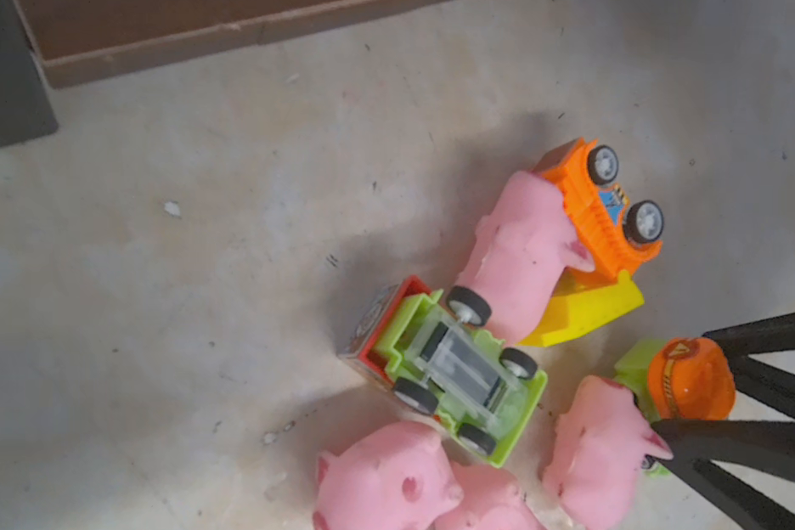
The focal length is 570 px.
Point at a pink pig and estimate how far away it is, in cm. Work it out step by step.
Position in the image: (608, 443)
Edges: (560, 504), (636, 405)
Size in the image = √((636 - 560)² + (504 - 405)²) = 125 px
Real size ≈ 3.8 cm
Distance = focal length · real size / size in the image = 570 · 3.8 / 125 = 17.3 cm
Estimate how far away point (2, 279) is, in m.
0.134
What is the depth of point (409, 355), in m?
0.145
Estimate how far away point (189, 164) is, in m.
0.151
